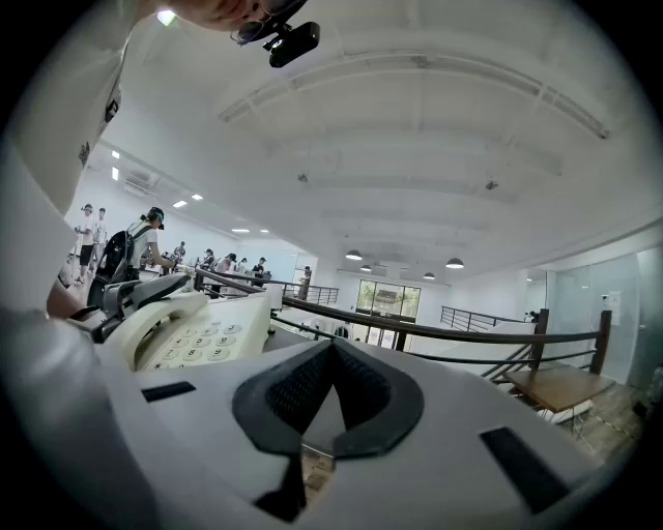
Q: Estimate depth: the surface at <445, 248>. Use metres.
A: 5.07
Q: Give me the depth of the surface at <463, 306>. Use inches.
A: 185
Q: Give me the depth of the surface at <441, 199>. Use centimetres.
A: 322
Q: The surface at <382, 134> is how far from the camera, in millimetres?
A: 2090
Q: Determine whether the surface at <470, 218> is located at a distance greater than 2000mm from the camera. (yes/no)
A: Yes
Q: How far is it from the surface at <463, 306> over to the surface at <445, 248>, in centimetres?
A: 227
